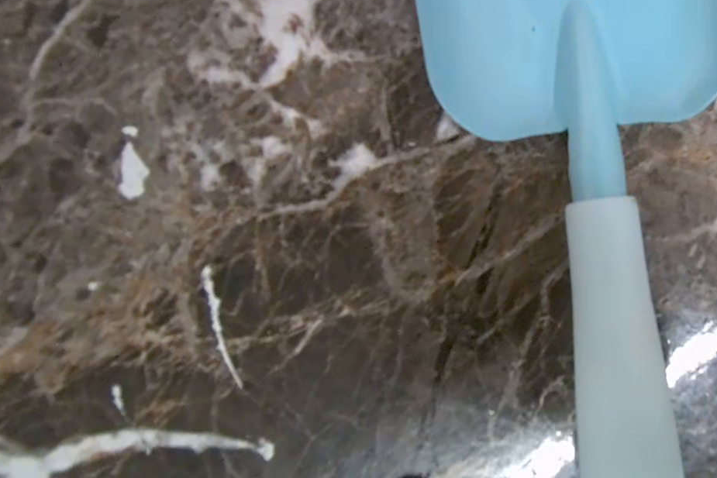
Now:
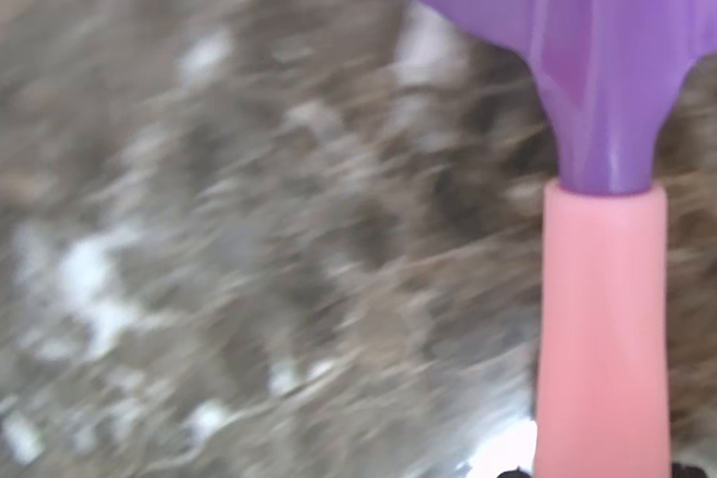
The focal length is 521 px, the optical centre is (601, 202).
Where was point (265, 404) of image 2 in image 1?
[421, 149]
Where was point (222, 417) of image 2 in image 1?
[371, 161]
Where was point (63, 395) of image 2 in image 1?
[210, 123]
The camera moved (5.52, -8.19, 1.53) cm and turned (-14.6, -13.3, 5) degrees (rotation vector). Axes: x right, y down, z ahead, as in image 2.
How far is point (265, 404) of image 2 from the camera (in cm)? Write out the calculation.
Match in image 1: (421, 149)
Lens distortion: small, but non-square pixels can throw off triangulation
Estimated depth ≈ 11.1 cm
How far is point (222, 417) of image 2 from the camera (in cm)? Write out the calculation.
Match in image 1: (371, 161)
Lens distortion: small, but non-square pixels can throw off triangulation
Estimated depth ≈ 11.3 cm
